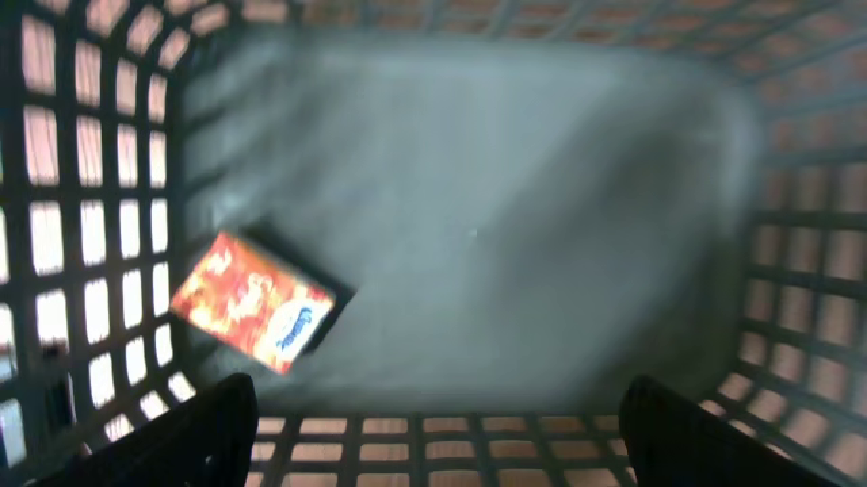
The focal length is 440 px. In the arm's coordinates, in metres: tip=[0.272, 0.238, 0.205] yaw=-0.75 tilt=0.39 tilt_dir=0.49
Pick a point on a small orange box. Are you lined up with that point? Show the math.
Small orange box: pixel (245, 298)
Where the gripper would land: (396, 271)
Offset right in the image: about -0.085 m
Offset up in the image: about -0.011 m
Image right, in the arm's axes = (cos(yaw), sin(yaw)) = (cos(-0.75), sin(-0.75)) = (0.732, -0.682)
Image up, in the arm's axes = (-sin(yaw), cos(yaw)) = (0.682, 0.732)
Move = offset right * image right + offset up * image up = -0.085 * (0.732, -0.682) + (-0.011) * (0.682, 0.732) = (-0.070, 0.050) m
New position = tip + move = (0.272, 0.238) + (-0.070, 0.050) = (0.202, 0.288) m
Distance to move = sqrt((-0.070)^2 + 0.050^2) = 0.086 m
Lined up (within 0.02 m)? 0.086 >= 0.02, so no
